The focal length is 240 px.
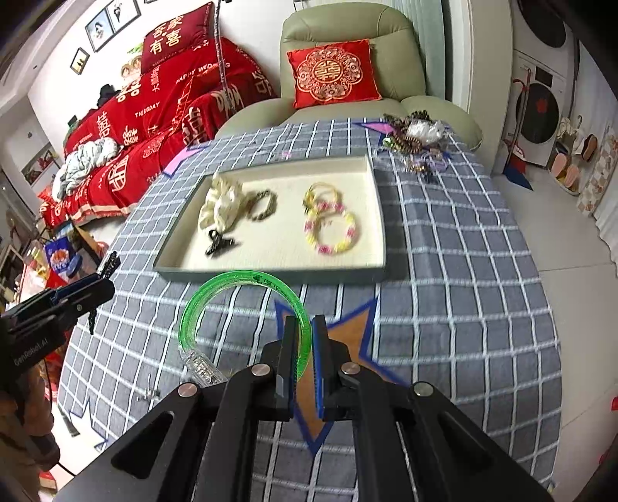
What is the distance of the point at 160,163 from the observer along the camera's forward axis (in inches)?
41.36

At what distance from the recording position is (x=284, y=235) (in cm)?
30.2

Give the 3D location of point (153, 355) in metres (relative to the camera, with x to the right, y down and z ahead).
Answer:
(-0.187, 0.115, 0.238)

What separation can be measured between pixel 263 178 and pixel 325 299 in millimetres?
248

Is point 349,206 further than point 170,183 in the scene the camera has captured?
No

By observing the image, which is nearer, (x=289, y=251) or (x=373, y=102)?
(x=289, y=251)

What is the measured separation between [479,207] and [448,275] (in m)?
0.149

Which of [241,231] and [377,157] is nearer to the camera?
[241,231]

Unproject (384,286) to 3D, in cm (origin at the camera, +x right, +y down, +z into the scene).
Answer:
(8.6, 2.4, 23.9)

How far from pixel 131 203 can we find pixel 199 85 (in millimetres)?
921

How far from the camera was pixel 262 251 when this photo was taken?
0.966 ft

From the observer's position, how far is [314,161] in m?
0.352

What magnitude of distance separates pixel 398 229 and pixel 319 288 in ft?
0.410

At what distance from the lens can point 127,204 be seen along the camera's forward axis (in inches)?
50.44

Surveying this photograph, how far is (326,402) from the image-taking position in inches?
2.49

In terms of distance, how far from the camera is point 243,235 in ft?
1.039

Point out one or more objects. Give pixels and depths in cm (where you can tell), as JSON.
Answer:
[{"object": "red blanket", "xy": [162, 116], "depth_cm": 127.7}, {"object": "green bangle", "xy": [239, 305]}, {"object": "red pillow", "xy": [174, 39]}]

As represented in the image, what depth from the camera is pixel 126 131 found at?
1351 millimetres
